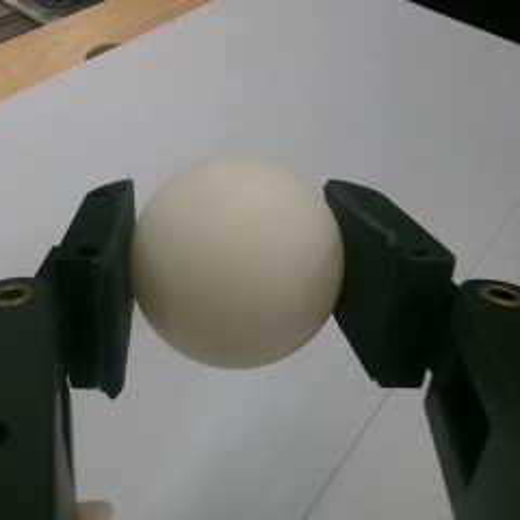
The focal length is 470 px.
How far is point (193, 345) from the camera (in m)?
0.097
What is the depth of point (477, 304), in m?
0.075
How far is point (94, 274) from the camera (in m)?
0.080
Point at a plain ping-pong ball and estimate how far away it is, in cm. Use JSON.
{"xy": [235, 263], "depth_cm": 9.0}
